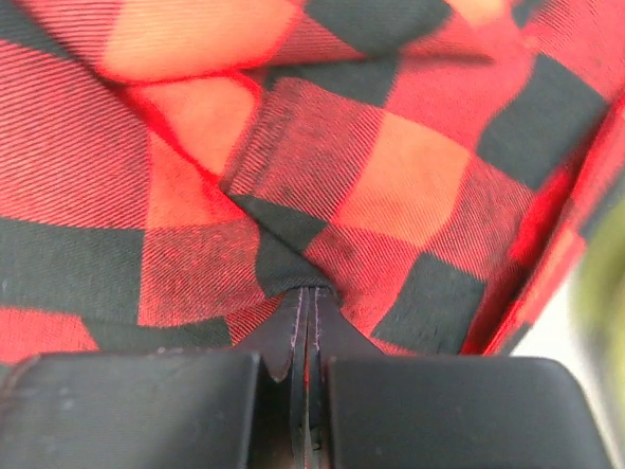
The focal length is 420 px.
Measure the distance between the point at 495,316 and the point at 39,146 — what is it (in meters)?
0.161

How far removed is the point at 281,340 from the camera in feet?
0.290

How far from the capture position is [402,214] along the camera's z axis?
141mm

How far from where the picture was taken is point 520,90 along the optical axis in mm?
142

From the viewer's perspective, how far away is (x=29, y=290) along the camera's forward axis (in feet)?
0.404

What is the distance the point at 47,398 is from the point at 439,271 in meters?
0.132

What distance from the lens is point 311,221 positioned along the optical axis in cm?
13.8

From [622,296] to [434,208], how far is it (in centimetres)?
10.1

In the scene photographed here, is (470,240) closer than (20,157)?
No

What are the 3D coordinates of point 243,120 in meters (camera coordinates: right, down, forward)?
(-0.022, -0.036, 0.131)

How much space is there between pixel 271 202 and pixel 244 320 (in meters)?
0.039

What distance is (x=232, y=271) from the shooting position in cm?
13.6

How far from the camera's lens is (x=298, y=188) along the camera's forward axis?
0.441 feet

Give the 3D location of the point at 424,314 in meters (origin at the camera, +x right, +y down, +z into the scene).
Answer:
(0.041, 0.029, 0.150)

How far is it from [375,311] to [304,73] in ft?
0.272

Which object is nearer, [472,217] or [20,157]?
[20,157]

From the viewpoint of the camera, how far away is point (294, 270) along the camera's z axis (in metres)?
0.141

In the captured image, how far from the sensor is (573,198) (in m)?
0.152

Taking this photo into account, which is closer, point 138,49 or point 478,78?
point 138,49

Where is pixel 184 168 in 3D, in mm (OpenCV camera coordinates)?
(-41, -21, 132)

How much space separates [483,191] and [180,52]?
0.356ft
